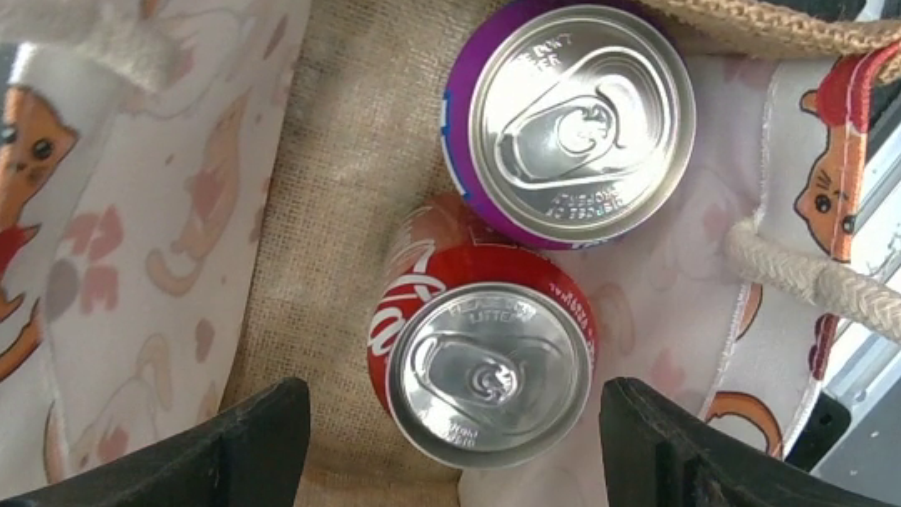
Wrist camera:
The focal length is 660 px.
approach-axis distance from the fingertips to the purple Fanta can at (x=569, y=97): 51 mm.
the red cola can at (x=481, y=334) distance along gripper axis: 20 mm.
lateral move to align with the purple Fanta can at (x=569, y=97): Right: 27 mm.
the cream bag handle at (x=7, y=5) from gripper fingertips: 103 mm.
end effector lateral offset to the red cola can at (x=481, y=334): Right: 6 mm.
